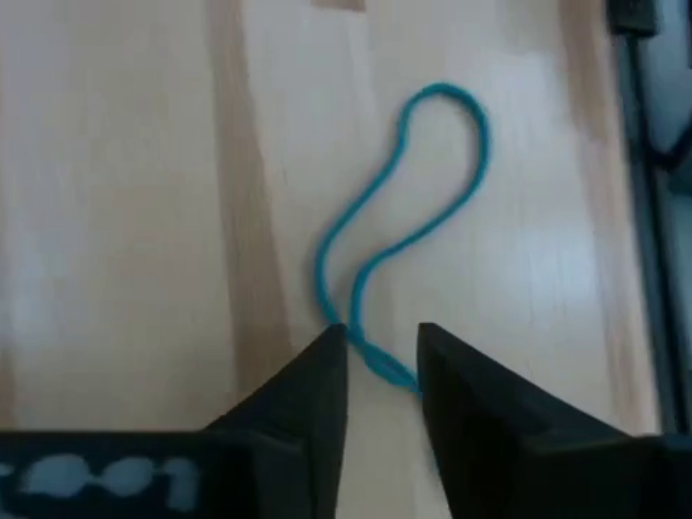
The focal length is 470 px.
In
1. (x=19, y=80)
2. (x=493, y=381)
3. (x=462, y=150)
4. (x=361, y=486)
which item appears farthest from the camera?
(x=462, y=150)

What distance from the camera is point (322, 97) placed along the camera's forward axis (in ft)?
0.40

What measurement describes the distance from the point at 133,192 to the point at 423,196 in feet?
0.24

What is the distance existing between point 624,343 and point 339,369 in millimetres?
119

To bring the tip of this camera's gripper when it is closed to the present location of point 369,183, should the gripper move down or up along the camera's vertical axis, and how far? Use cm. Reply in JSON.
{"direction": "up", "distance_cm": 4.0}

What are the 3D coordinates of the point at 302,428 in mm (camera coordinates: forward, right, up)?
(61, -6, -22)

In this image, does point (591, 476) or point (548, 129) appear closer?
point (591, 476)

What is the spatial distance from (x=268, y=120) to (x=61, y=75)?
0.04 m

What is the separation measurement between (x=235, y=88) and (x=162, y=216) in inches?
1.42

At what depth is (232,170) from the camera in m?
0.11

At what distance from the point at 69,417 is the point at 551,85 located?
0.538 ft

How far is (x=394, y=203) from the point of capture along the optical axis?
5.01 inches

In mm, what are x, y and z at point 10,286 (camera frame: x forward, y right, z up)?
(93, -67, -5)

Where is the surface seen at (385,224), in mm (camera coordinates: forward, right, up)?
(126, 11, 9)

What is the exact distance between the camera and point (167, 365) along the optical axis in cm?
10.2

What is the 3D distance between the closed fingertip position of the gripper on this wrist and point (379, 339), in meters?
0.01

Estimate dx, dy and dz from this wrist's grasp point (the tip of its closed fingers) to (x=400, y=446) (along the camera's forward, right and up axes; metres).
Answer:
(0.012, 0.004, -0.029)

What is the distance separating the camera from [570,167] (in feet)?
0.50

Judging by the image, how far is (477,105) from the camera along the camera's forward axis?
0.457 ft

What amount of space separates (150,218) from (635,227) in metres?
0.16

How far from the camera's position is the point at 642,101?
0.17 meters

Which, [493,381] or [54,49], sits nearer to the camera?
[493,381]

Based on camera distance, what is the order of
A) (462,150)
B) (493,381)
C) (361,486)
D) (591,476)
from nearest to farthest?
(591,476) → (493,381) → (361,486) → (462,150)

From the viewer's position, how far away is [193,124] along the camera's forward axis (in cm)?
10.9

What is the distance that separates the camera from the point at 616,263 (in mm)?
158

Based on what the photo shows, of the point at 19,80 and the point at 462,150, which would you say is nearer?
the point at 19,80

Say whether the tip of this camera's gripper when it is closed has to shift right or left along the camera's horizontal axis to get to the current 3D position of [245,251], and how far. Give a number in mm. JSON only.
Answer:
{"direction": "left", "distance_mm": 34}
